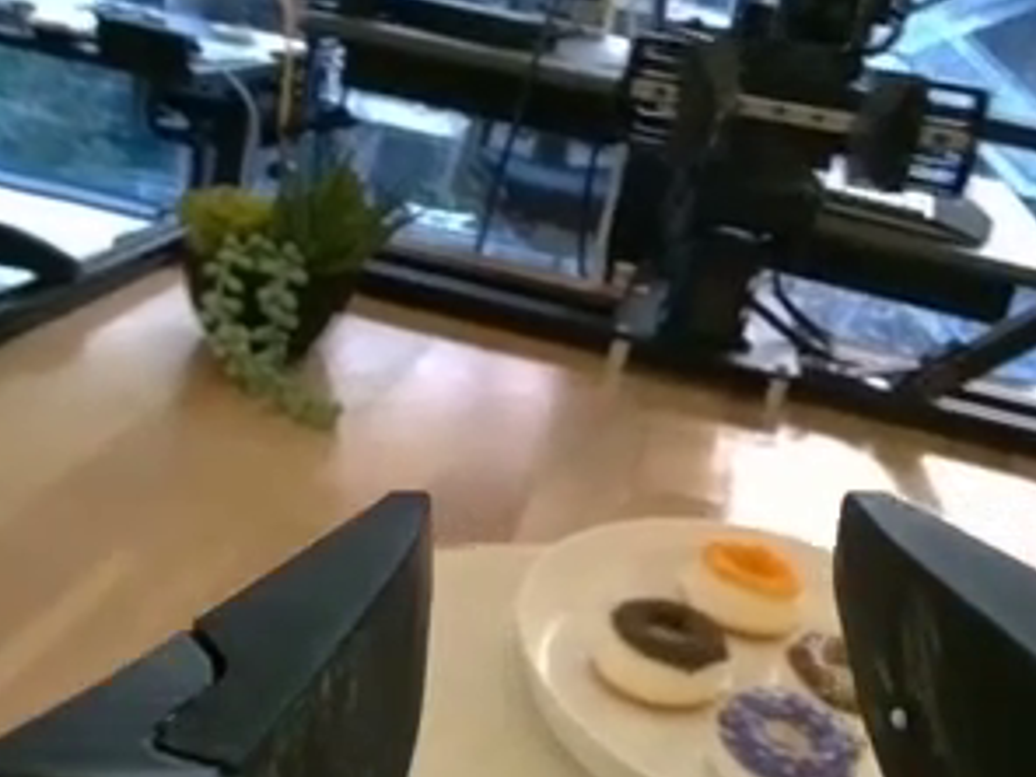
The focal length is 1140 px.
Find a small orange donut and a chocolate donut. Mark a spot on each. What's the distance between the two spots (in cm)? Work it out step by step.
Small orange donut: pixel (747, 565), depth ≈ 46.8 cm
Chocolate donut: pixel (666, 631), depth ≈ 41.5 cm
Difference across the image ≈ 4.2 cm
Depth difference = 46.8 − 41.5 = 5.3 cm
Distance = √(difference across the image² + depth difference²) = √(4.2² + 5.3²) = 6.8 cm
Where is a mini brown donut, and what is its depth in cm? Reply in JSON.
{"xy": [817, 652], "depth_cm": 42.9}
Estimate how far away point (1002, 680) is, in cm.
7.6
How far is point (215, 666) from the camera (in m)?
0.068
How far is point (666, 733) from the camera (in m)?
0.383
